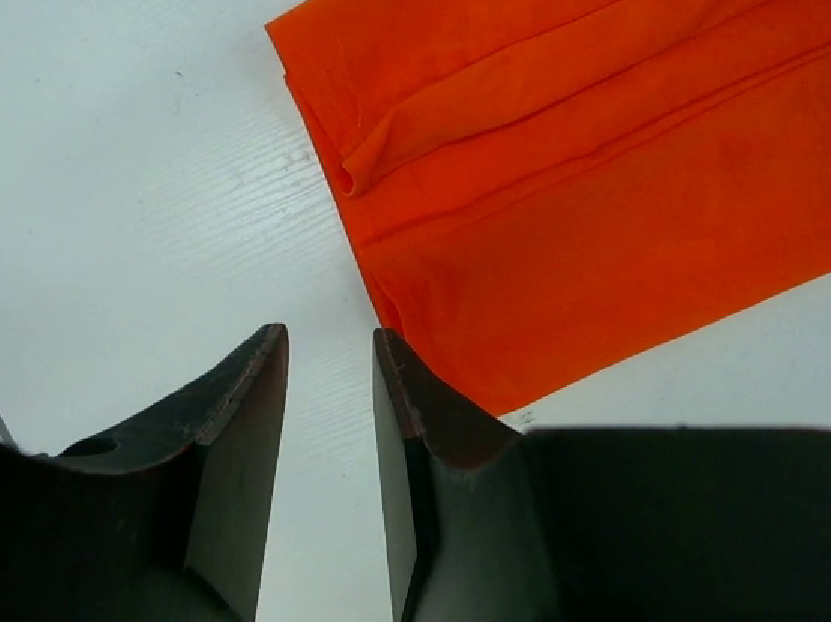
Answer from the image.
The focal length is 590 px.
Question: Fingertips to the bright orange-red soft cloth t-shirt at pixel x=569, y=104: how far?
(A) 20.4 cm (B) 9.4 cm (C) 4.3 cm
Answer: A

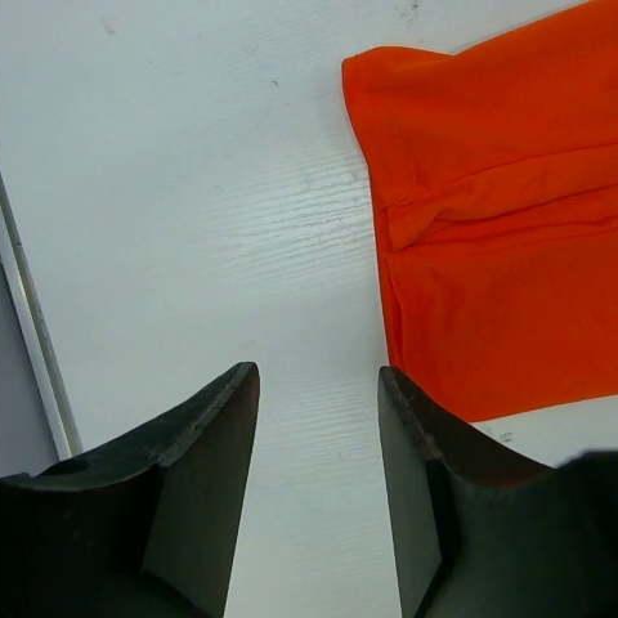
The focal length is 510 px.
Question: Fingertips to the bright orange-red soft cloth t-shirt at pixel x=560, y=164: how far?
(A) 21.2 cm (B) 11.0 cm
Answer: A

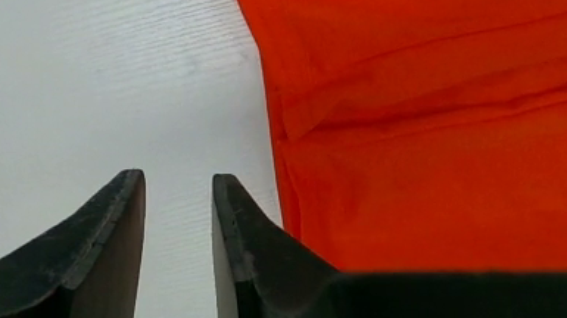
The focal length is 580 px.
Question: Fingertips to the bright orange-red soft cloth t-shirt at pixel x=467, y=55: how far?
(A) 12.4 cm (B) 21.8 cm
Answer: B

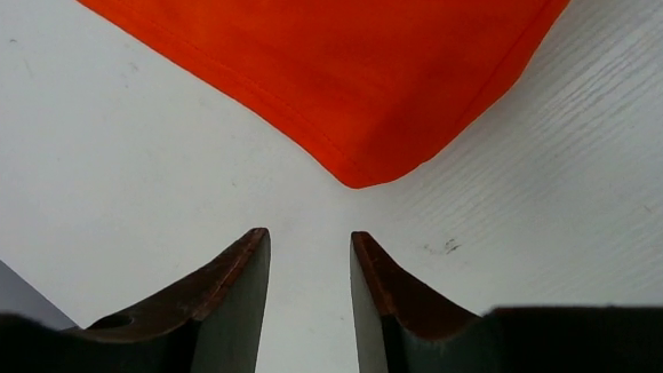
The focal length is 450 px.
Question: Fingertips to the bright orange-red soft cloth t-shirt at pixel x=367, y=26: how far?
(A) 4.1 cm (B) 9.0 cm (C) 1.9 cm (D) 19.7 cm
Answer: B

